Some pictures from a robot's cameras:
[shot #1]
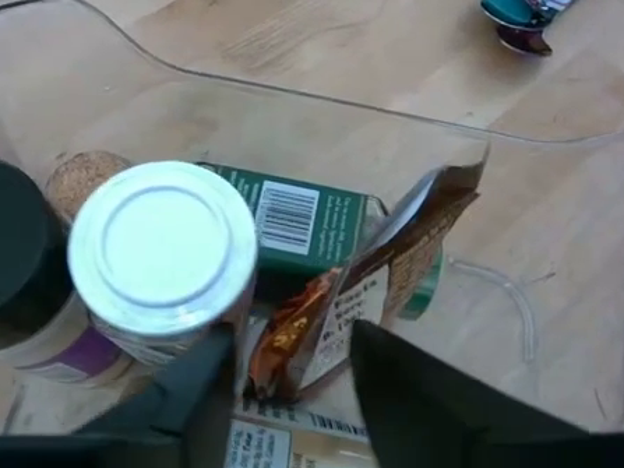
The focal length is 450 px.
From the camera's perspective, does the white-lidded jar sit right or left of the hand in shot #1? left
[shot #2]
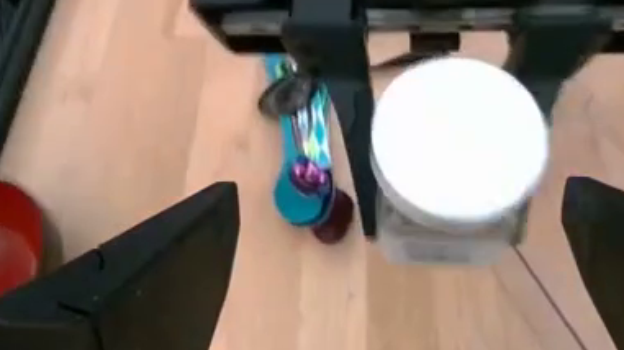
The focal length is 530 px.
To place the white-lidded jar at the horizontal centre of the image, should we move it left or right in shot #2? left
